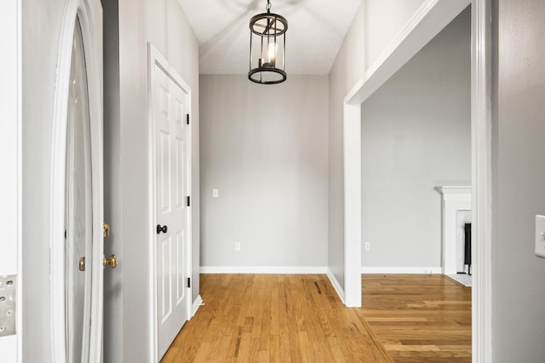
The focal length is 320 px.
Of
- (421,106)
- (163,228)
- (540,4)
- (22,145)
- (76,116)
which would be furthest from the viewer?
(421,106)

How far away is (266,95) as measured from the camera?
4202 mm

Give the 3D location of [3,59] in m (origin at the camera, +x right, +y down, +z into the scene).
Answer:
(-0.52, -0.23, 0.61)

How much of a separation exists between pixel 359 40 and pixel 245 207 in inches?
96.9

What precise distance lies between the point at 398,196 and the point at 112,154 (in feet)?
11.7

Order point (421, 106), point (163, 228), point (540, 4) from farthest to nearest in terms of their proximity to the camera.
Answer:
point (421, 106) > point (163, 228) > point (540, 4)

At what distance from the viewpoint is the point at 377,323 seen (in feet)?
8.95

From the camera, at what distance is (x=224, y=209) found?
4229mm

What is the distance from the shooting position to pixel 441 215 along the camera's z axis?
13.4ft

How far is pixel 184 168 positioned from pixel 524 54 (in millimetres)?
2385

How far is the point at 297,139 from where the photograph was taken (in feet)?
13.8

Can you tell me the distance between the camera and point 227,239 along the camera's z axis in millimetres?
4227

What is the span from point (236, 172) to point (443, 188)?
2.66 meters

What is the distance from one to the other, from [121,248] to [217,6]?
210 cm

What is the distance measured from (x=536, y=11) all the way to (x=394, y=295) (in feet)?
10.2

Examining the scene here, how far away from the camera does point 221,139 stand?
4.21 m

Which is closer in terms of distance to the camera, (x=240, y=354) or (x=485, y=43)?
(x=485, y=43)

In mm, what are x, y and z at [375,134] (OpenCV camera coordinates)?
(1356, -621, 4132)

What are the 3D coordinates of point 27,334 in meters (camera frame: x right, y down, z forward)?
(-0.52, 0.32, 0.67)

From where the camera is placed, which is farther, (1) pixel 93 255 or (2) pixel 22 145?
(1) pixel 93 255

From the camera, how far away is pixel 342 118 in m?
3.37

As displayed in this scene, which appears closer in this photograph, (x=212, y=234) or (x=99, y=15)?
(x=99, y=15)

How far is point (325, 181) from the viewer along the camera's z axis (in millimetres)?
4237
